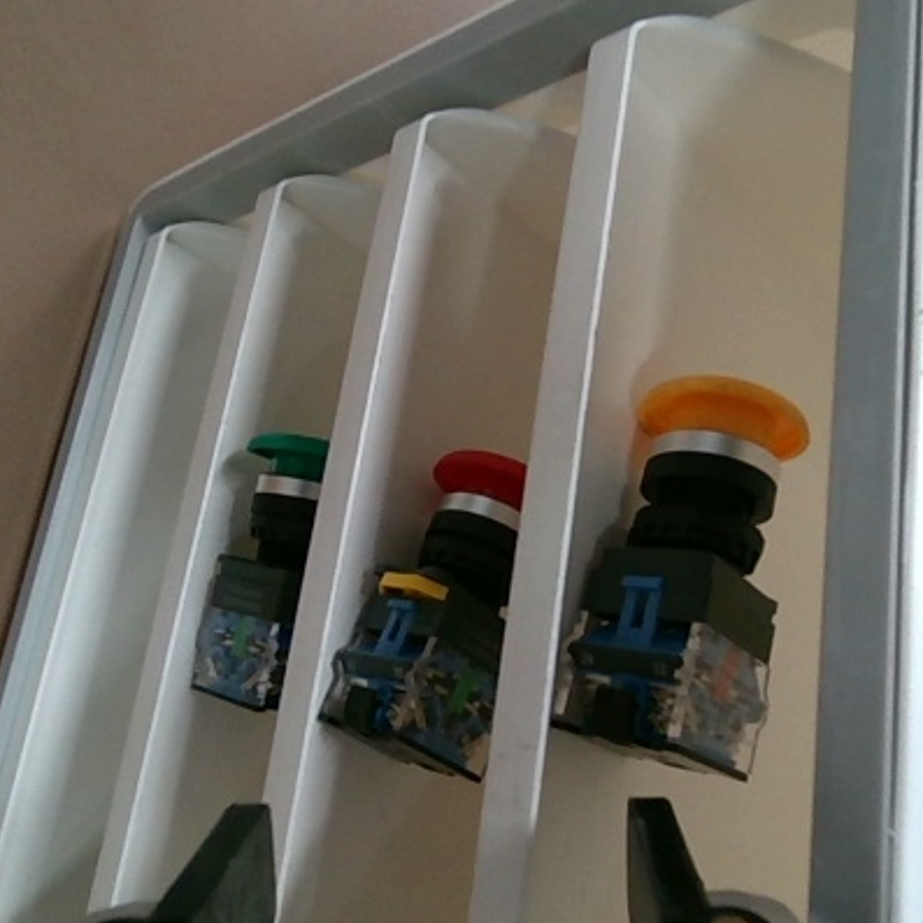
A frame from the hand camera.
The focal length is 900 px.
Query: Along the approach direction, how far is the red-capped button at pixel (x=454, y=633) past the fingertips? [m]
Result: 0.049 m
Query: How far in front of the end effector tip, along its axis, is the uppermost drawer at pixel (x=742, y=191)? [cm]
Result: 7.6 cm
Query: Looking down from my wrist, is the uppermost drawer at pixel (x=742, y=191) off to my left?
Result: Nope
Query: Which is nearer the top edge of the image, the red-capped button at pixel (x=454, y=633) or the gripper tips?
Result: The red-capped button at pixel (x=454, y=633)
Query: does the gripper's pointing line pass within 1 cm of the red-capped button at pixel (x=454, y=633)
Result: Nope
